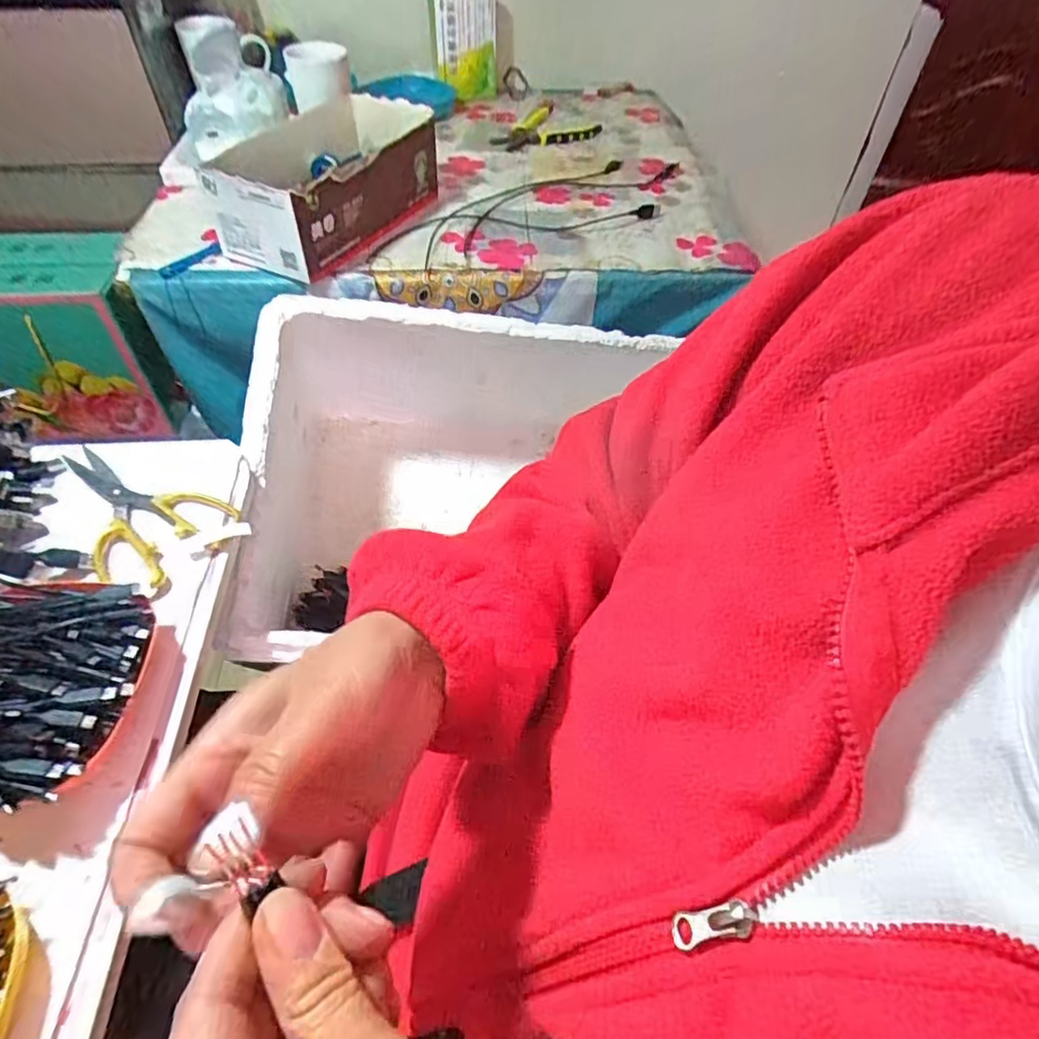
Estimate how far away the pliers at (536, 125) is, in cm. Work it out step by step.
Edges: (491, 139), (601, 125)
True size parallel to the image plane ≈ 17.1 cm
Size in pixels = √((601 − 491)² + (139 − 125)²) = 111 px
Focal length ≈ 620 px
Distance from the camera = focal length × true size / size in pixels = 620 × 17.1 / 111 = 95.5 cm
